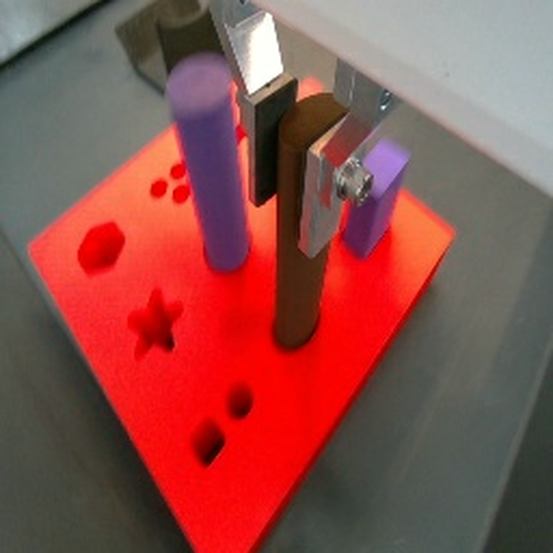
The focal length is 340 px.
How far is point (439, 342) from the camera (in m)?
0.27
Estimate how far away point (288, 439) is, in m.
0.19
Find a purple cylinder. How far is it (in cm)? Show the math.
Position in the image: (212, 163)
Opposite edges: (185, 165), (239, 159)
Apparent size = sqrt((239 - 185)^2 + (165 - 159)^2) = 54 px
Physical size: about 2.9 cm
Distance from the camera = focal length * physical size / apparent size = 340 * 2.9 / 54 = 18.3 cm
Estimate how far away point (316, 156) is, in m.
0.11
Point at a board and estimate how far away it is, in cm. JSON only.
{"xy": [325, 435], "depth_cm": 19.3}
